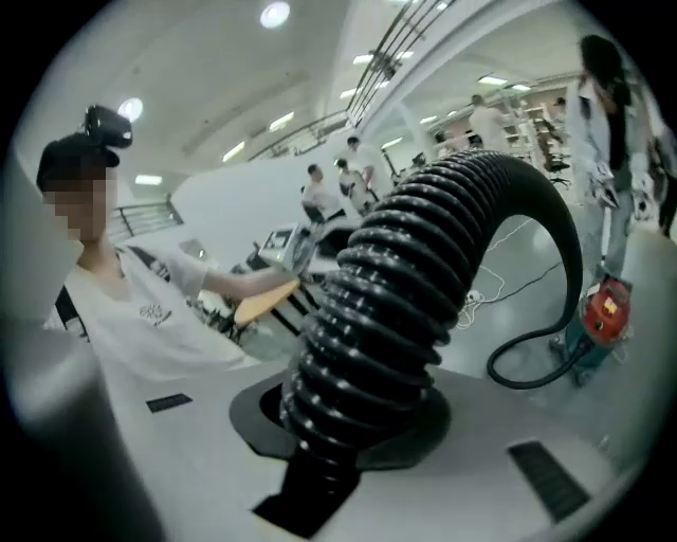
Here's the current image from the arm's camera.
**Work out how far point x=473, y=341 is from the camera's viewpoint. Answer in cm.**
86.9 cm.

